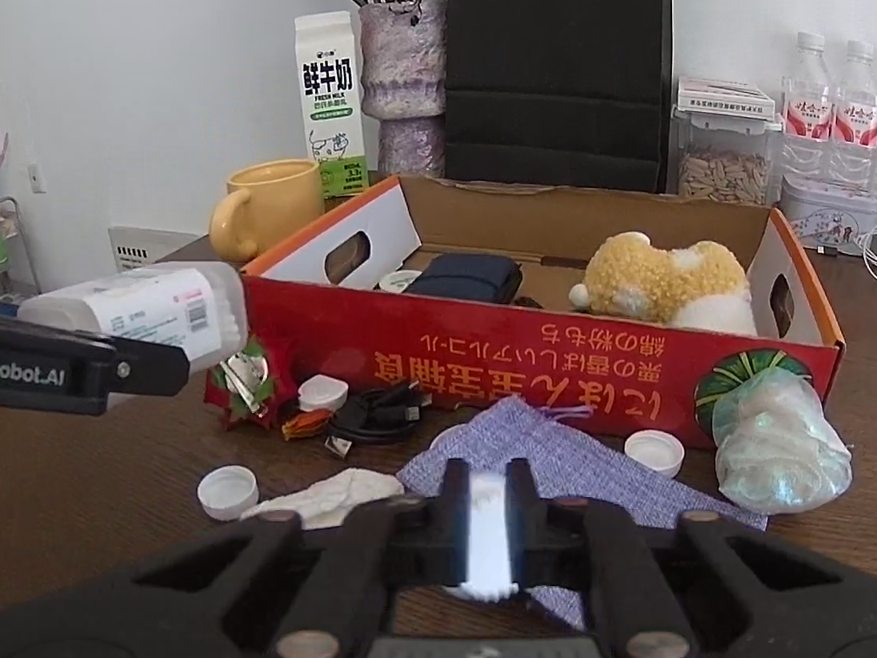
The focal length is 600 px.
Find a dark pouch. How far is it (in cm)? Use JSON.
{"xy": [470, 275], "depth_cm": 39.4}
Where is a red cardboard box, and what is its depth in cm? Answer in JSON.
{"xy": [565, 371], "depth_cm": 28.9}
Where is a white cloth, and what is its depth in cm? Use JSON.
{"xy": [333, 490], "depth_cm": 25.5}
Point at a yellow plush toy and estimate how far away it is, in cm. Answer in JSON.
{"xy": [660, 275], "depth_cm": 33.5}
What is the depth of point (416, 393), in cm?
31.6
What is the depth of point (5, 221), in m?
1.307
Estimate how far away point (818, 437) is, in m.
0.217
